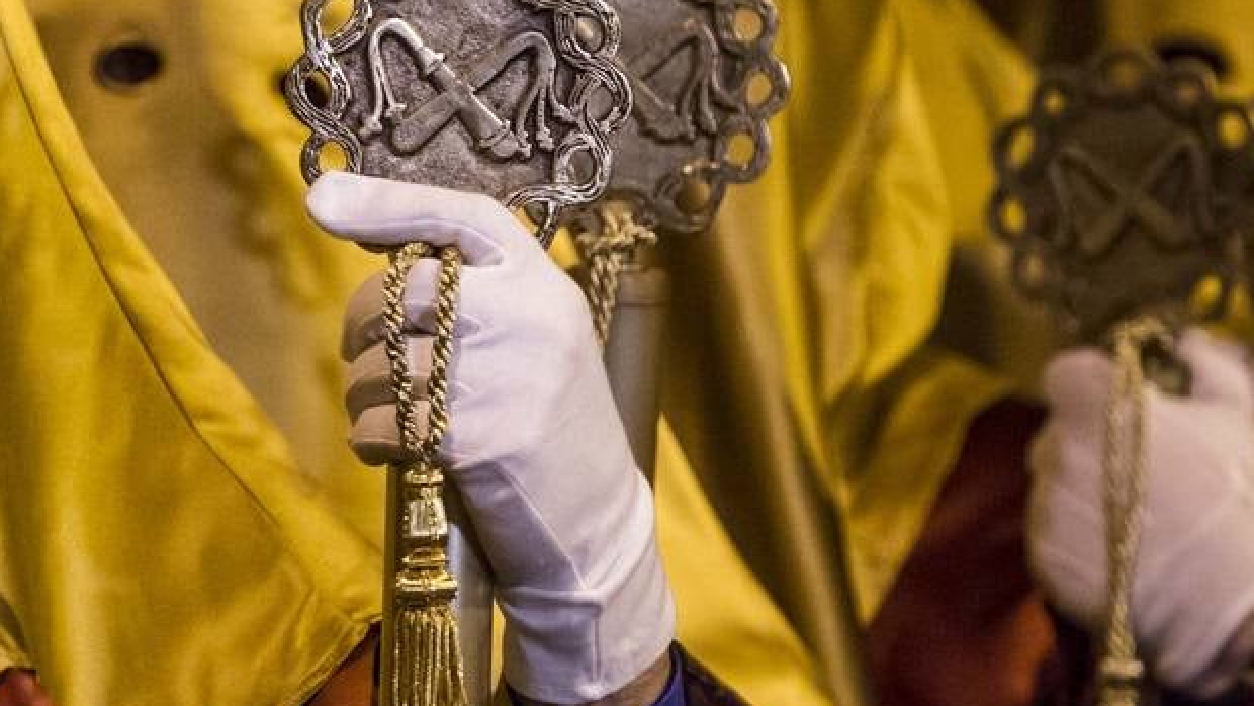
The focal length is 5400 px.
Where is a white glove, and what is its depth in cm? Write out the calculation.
Position in the image: (512, 435)
Edges: (399, 185), (628, 682)
Span in pixels = sqrt((628 - 399)^2 + (682 - 185)^2) = 547 px
Real span ≈ 16.6 cm
Depth = focal length * real span / span in pixels = 5400 * 16.6 / 547 = 163.9 cm
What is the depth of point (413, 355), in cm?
161.0
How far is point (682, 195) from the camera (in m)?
1.713
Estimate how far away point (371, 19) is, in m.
1.617
